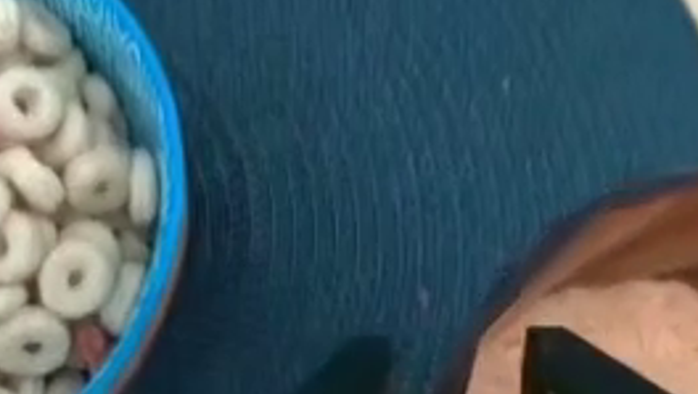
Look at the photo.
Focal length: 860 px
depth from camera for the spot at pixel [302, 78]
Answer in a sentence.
From where the picture was taken, the spot at pixel [302, 78] is about 22.4 centimeters away.

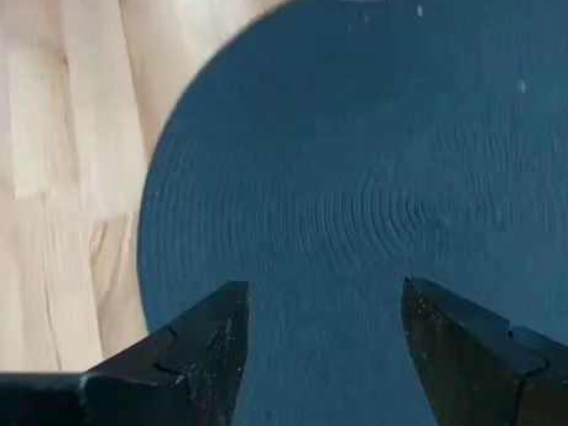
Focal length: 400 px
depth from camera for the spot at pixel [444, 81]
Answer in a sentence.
From where the picture was taken, the spot at pixel [444, 81] is about 26.3 centimeters away.

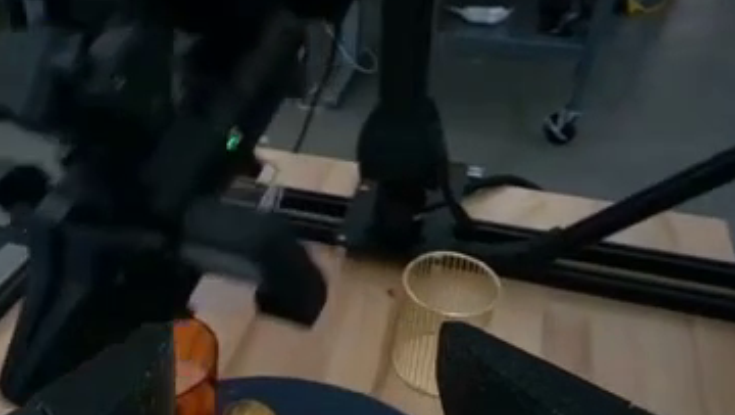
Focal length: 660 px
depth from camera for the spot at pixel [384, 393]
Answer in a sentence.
From where the picture was taken, the spot at pixel [384, 393] is about 60.2 centimeters away.

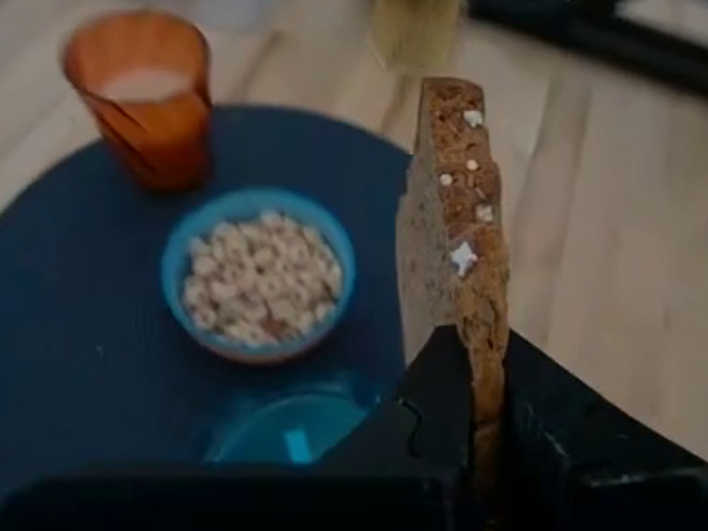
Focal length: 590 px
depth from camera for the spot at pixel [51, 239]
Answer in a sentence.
From where the picture was taken, the spot at pixel [51, 239] is about 45.7 centimeters away.

